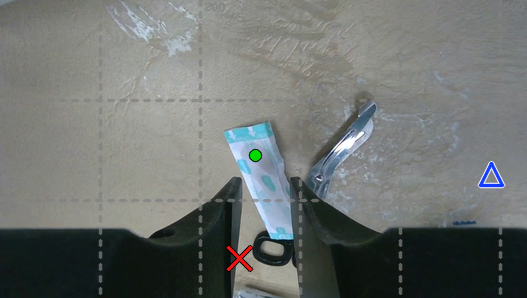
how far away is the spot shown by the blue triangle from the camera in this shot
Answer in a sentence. The spot shown by the blue triangle is at a depth of 6.3 inches.
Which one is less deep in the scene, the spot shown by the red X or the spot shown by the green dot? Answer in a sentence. Comparing the spot shown by the red X and the spot shown by the green dot, the smaller distance from the camera belongs to the spot shown by the green dot.
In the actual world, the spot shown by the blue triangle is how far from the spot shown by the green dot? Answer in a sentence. In the real scene, the spot shown by the blue triangle and the spot shown by the green dot are separated by 5.6 inches, point to point.
